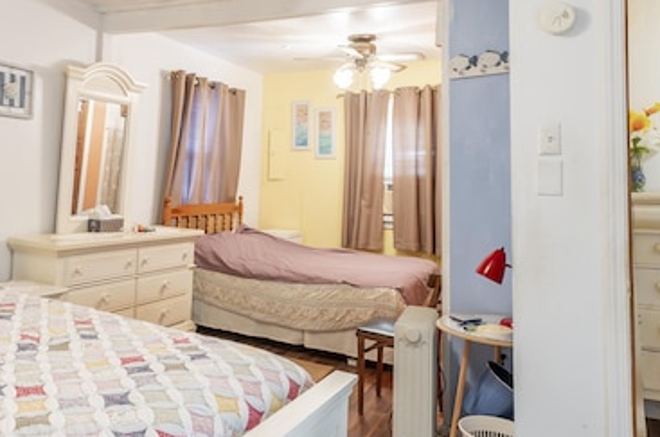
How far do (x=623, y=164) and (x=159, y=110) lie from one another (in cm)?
336

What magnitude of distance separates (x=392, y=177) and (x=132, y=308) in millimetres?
3001

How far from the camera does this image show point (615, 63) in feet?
6.33

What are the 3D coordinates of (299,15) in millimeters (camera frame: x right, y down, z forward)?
(-194, -1225, 2983)

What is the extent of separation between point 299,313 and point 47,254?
5.81 feet

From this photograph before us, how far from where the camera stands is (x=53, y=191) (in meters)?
3.03

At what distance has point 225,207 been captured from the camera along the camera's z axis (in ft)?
16.3

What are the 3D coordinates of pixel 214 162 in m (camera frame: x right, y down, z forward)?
(-1.13, -0.54, 4.76)

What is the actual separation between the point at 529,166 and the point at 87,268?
231cm

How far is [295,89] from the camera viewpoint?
5698 mm

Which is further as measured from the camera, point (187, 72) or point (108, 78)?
point (187, 72)

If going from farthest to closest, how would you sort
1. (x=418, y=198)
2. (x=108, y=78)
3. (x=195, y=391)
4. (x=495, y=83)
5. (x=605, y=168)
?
(x=418, y=198)
(x=108, y=78)
(x=495, y=83)
(x=605, y=168)
(x=195, y=391)

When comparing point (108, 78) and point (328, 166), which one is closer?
point (108, 78)

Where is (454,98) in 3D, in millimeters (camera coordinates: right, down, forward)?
(593, -610, 2653)

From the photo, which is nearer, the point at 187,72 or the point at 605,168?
the point at 605,168

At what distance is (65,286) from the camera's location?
266cm

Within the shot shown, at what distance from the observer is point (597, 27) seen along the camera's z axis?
194cm

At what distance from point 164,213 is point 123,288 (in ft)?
3.98

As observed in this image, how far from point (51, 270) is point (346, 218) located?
3245 millimetres

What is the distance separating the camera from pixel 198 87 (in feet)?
14.6

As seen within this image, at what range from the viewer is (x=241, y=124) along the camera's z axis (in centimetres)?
516

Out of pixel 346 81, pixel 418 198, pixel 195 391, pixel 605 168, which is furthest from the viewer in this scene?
pixel 418 198

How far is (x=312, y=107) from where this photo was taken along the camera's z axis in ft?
18.5
